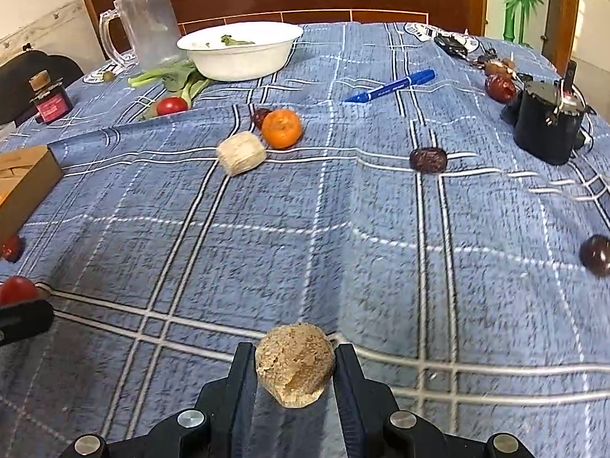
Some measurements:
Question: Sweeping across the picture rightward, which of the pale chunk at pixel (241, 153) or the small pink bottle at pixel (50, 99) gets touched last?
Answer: the pale chunk

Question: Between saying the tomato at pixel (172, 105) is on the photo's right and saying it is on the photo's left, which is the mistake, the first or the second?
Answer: the first

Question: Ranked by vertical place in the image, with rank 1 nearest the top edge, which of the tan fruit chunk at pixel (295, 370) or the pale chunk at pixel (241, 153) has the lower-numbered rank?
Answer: the pale chunk

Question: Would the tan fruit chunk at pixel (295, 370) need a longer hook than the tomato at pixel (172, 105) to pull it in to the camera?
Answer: no

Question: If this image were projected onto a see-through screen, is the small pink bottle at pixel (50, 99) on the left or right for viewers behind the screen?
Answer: right

